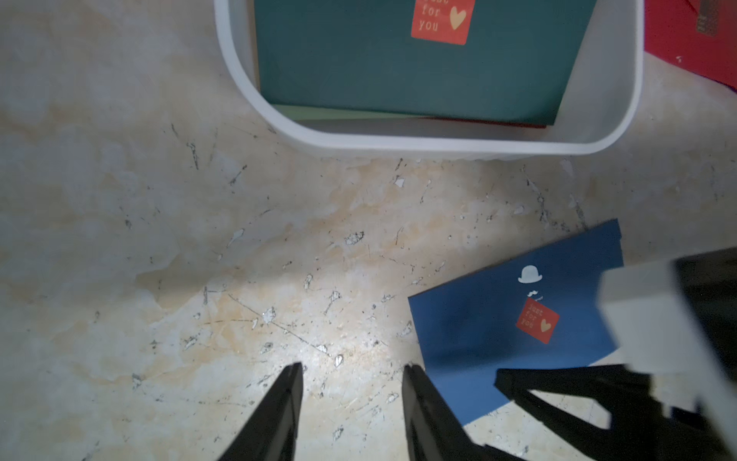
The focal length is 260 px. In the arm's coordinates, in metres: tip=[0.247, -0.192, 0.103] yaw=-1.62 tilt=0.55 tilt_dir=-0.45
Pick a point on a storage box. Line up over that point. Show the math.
Storage box: pixel (399, 139)
Spot straight below the gripper: (327, 310)
Gap right in the image ~ 0.026 m
Gap up in the image ~ 0.092 m
Image right, in the arm's axes = (cos(yaw), sin(yaw)) = (cos(-1.62), sin(-1.62)) = (-0.049, -0.999)
Image up, in the arm's axes = (-sin(yaw), cos(yaw)) = (0.999, -0.049)
Move = gap right * image right + gap up * image up = 0.026 * (-0.049, -0.999) + 0.092 * (0.999, -0.049) = (0.091, -0.030) m
New position = tip + move = (0.247, -0.192) + (0.091, -0.030) = (0.338, -0.222) m
Length of the move = sqrt(0.091**2 + (-0.030)**2) = 0.096 m
Lined up before moving (within 0.02 m)? 0.096 >= 0.02, so no
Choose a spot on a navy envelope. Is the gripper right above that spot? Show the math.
Navy envelope: pixel (499, 319)
Spot straight below the gripper: (327, 310)
Gap right in the image ~ 0.145 m
Gap up in the image ~ -0.016 m
Image right, in the arm's axes = (cos(yaw), sin(yaw)) = (cos(-1.62), sin(-1.62)) = (-0.049, -0.999)
Image up, in the arm's axes = (-sin(yaw), cos(yaw)) = (0.999, -0.049)
Move = gap right * image right + gap up * image up = 0.145 * (-0.049, -0.999) + (-0.016) * (0.999, -0.049) = (-0.023, -0.144) m
New position = tip + move = (0.247, -0.192) + (-0.023, -0.144) = (0.224, -0.336) m
Length of the move = sqrt((-0.023)**2 + (-0.144)**2) = 0.146 m
Lined up (within 0.02 m)? 0.146 >= 0.02, so no
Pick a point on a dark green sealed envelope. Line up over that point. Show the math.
Dark green sealed envelope: pixel (399, 77)
Spot straight below the gripper: (327, 310)
Gap right in the image ~ 0.042 m
Gap up in the image ~ 0.145 m
Image right, in the arm's axes = (cos(yaw), sin(yaw)) = (cos(-1.62), sin(-1.62)) = (-0.049, -0.999)
Image up, in the arm's axes = (-sin(yaw), cos(yaw)) = (0.999, -0.049)
Move = gap right * image right + gap up * image up = 0.042 * (-0.049, -0.999) + 0.145 * (0.999, -0.049) = (0.143, -0.049) m
New position = tip + move = (0.247, -0.192) + (0.143, -0.049) = (0.390, -0.241) m
Length of the move = sqrt(0.143**2 + (-0.049)**2) = 0.151 m
Lined up before moving (within 0.02 m)? 0.151 >= 0.02, so no
